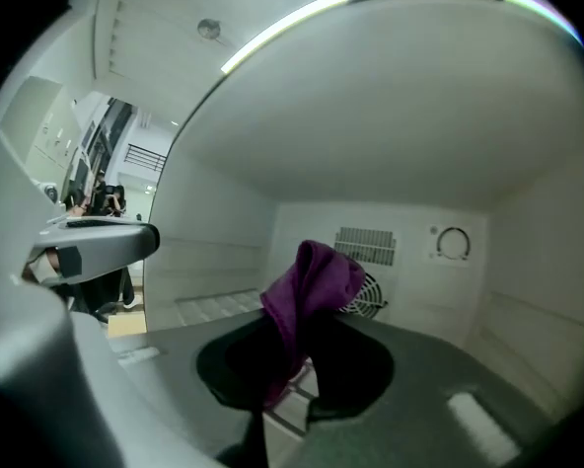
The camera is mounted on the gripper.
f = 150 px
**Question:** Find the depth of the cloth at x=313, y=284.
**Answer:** approximately 9.5 cm

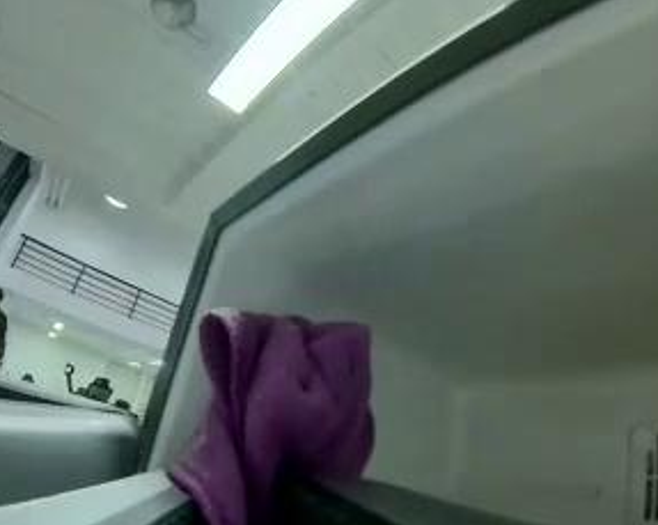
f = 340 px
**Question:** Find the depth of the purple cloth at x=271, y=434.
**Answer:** approximately 8.6 cm

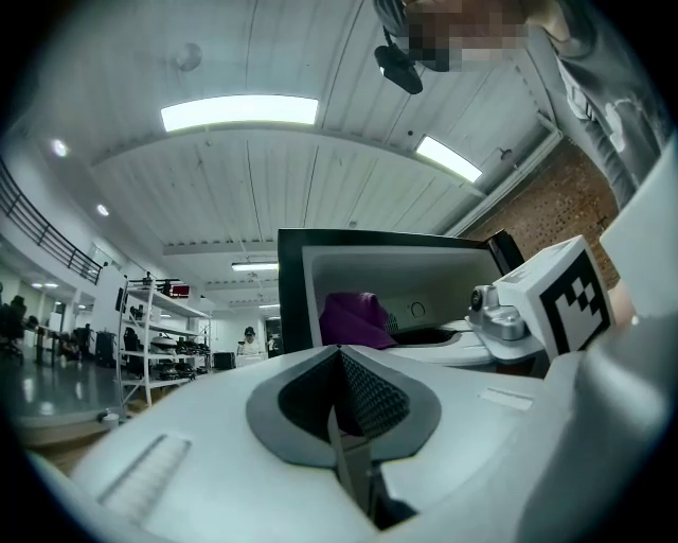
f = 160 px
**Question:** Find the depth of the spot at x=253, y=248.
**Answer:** approximately 254.6 cm

